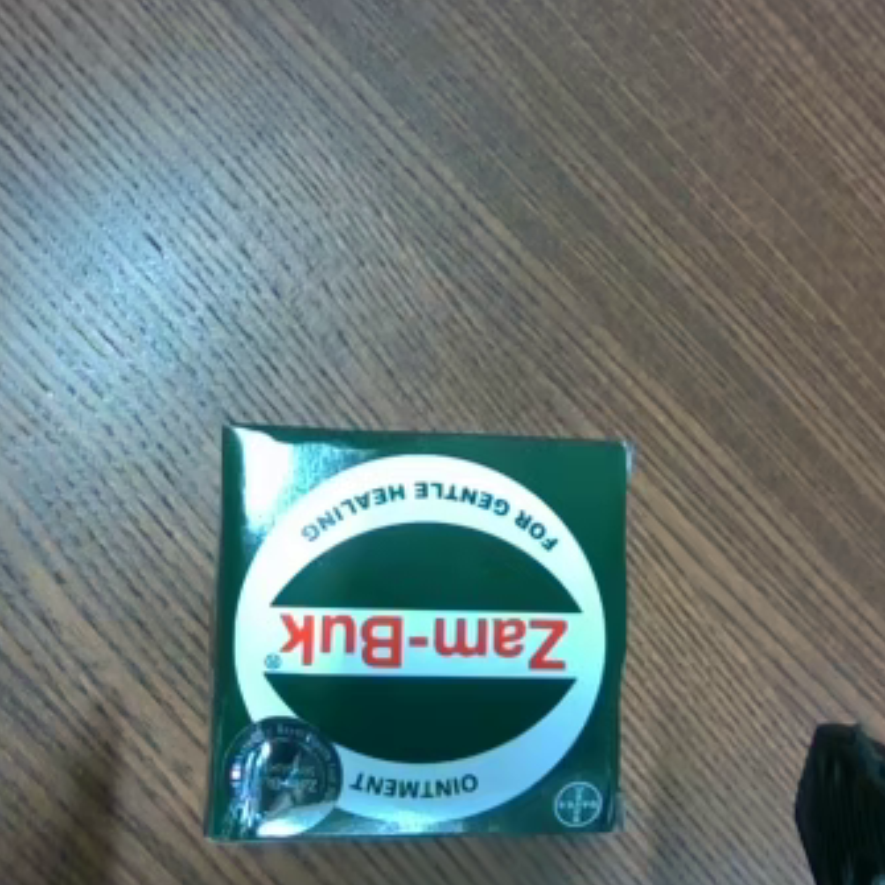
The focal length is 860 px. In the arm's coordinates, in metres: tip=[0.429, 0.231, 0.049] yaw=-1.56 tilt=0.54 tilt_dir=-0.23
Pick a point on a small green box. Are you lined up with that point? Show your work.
Small green box: at (426, 579)
Spot straight below the gripper: (358, 702)
Offset right in the image ≈ 0.010 m
Offset up in the image ≈ 0.018 m
Image right, in the arm's axes = (cos(yaw), sin(yaw)) = (cos(-1.56), sin(-1.56)) = (0.011, -1.000)
Image up, in the arm's axes = (-sin(yaw), cos(yaw)) = (1.000, 0.011)
Move = offset right × image right + offset up × image up = 0.010 × (0.011, -1.000) + 0.018 × (1.000, 0.011) = (0.018, -0.010) m
New position = tip + move = (0.429, 0.231) + (0.018, -0.010) = (0.447, 0.221) m
Length of the move = √(0.018² + (-0.010)²) = 0.021 m
Lined up (within 0.02 m)? 0.021 ≥ 0.02, so no
